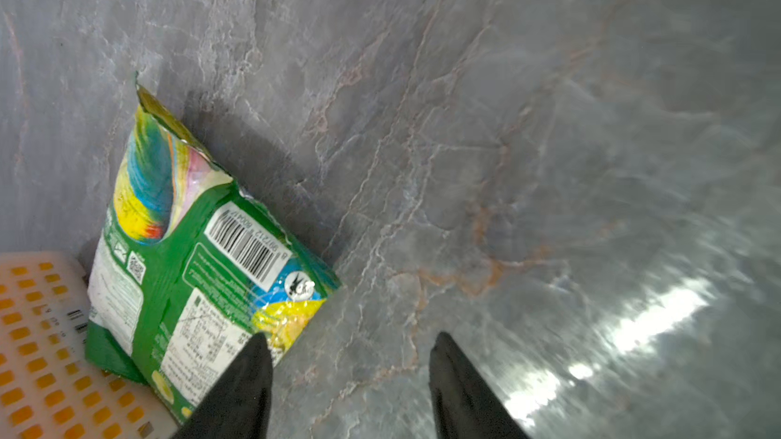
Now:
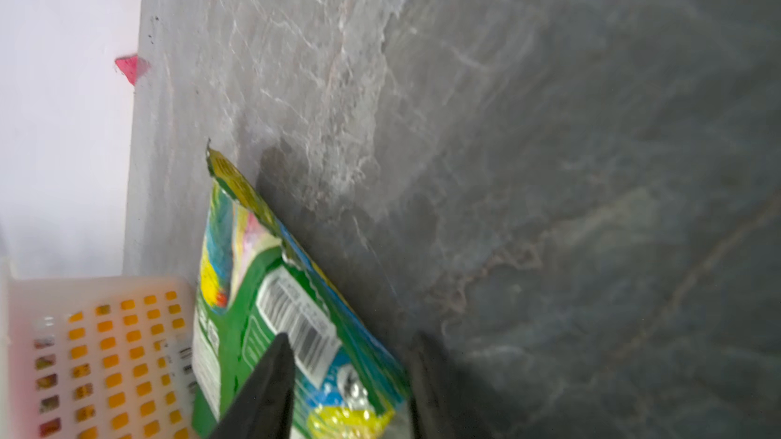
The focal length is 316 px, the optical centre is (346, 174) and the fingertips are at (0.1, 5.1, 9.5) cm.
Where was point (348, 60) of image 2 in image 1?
out of view
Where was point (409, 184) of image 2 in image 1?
[283, 58]
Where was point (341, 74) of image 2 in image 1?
out of view
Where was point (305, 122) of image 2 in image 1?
[196, 39]
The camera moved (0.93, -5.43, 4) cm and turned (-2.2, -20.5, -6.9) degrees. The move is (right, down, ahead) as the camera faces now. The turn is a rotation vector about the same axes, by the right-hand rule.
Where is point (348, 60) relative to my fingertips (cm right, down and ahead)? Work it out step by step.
Match in image 1: out of view, so can't triangulate
Estimated depth ≈ 10.8 cm
Right of the camera ≈ 0.1 cm
Down from the camera ≈ -3.6 cm
From the fingertips = (right, down, depth) − fingertips = (0.1, -3.6, 10.8) − (0.1, 5.1, 9.5) = (0.0, -8.7, 1.3) cm
If I closed now, would that point be between the fingertips? no
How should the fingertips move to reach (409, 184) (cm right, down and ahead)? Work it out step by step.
Match in image 1: (283, 58)
Lens distortion: small, but non-square pixels can throw off triangulation
Estimated depth ≈ 9.4 cm
Right of the camera = (x − centre x) × depth / focal length = (409 − 346) × 9.4 / 316 = 1.9 cm
Down from the camera = (y − centre y) × depth / focal length = (184 − 174) × 9.4 / 316 = 0.3 cm
From the fingertips = (right, down, depth) − fingertips = (1.9, 0.3, 9.4) − (0.1, 5.1, 9.5) = (1.8, -4.8, -0.1) cm
If I closed now, would that point be between the fingertips? no
